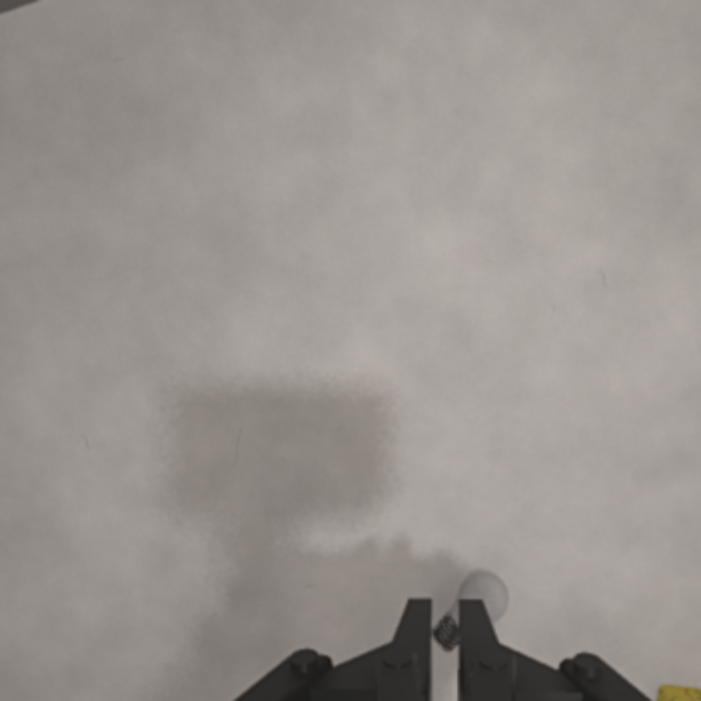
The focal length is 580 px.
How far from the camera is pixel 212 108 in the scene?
271mm

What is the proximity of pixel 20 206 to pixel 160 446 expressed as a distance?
0.12m

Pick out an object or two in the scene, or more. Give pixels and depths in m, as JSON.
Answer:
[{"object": "bulb", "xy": [472, 590], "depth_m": 0.245}]

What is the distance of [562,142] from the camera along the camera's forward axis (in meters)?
0.25

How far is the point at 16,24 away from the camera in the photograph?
281 mm

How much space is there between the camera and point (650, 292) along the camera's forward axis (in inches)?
9.66

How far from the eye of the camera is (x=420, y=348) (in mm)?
262

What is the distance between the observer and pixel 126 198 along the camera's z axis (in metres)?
0.28

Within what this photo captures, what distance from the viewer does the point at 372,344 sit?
26.5cm

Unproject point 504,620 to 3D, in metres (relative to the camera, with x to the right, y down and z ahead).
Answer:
(0.075, 0.131, 0.263)

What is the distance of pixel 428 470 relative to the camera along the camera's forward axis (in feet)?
0.87

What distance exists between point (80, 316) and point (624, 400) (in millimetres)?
252

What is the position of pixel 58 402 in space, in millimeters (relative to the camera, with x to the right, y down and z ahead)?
(-132, 26, 289)
